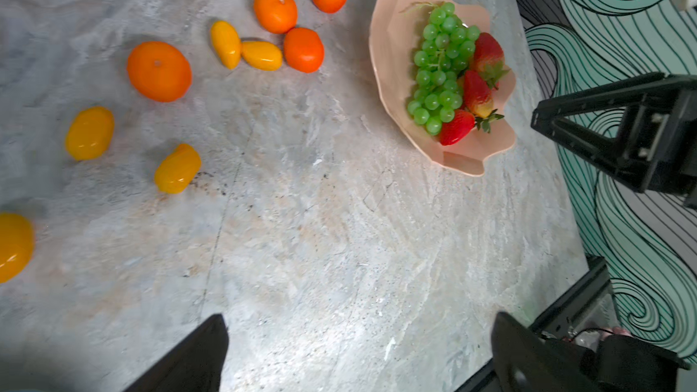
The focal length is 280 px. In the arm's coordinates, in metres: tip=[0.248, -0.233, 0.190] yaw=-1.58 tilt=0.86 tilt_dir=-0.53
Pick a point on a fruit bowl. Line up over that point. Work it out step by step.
Fruit bowl: pixel (397, 25)
Spot straight below the gripper: (257, 273)
Offset right in the picture ≈ 0.143 m
Offset up in the picture ≈ 0.278 m
Picture right, in the arm's axes = (cos(yaw), sin(yaw)) = (cos(-1.58), sin(-1.58)) = (-0.009, -1.000)
Picture up, in the arm's axes = (-sin(yaw), cos(yaw)) = (1.000, -0.009)
Move = offset right × picture right + offset up × picture up = 0.143 × (-0.009, -1.000) + 0.278 × (1.000, -0.009) = (0.277, -0.146) m
Target = tip + move = (0.248, -0.233) + (0.277, -0.146) = (0.525, -0.379) m
Length of the move = √(0.277² + (-0.146)²) = 0.313 m
Already lined up (within 0.02 m)? 0.313 ≥ 0.02, so no
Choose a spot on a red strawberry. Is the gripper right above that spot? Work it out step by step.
Red strawberry: pixel (458, 126)
Spot straight below the gripper: (257, 273)
Offset right in the picture ≈ 0.218 m
Offset up in the picture ≈ 0.155 m
Picture right, in the arm's axes = (cos(yaw), sin(yaw)) = (cos(-1.58), sin(-1.58)) = (-0.009, -1.000)
Picture up, in the arm's axes = (-sin(yaw), cos(yaw)) = (1.000, -0.009)
Move = offset right × picture right + offset up × picture up = 0.218 × (-0.009, -1.000) + 0.155 × (1.000, -0.009) = (0.153, -0.219) m
Target = tip + move = (0.248, -0.233) + (0.153, -0.219) = (0.401, -0.452) m
Length of the move = √(0.153² + (-0.219)²) = 0.267 m
Lined up (within 0.02 m)? 0.267 ≥ 0.02, so no
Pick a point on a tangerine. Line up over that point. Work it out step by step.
Tangerine: pixel (158, 66)
Spot straight below the gripper: (257, 273)
Offset right in the picture ≈ -0.091 m
Offset up in the picture ≈ 0.147 m
Picture right, in the arm's axes = (cos(yaw), sin(yaw)) = (cos(-1.58), sin(-1.58)) = (-0.009, -1.000)
Picture up, in the arm's axes = (-sin(yaw), cos(yaw)) = (1.000, -0.009)
Move = offset right × picture right + offset up × picture up = -0.091 × (-0.009, -1.000) + 0.147 × (1.000, -0.009) = (0.148, 0.090) m
Target = tip + move = (0.248, -0.233) + (0.148, 0.090) = (0.396, -0.143) m
Length of the move = √(0.148² + 0.090²) = 0.173 m
Already lined up (within 0.02 m)? 0.173 ≥ 0.02, so no
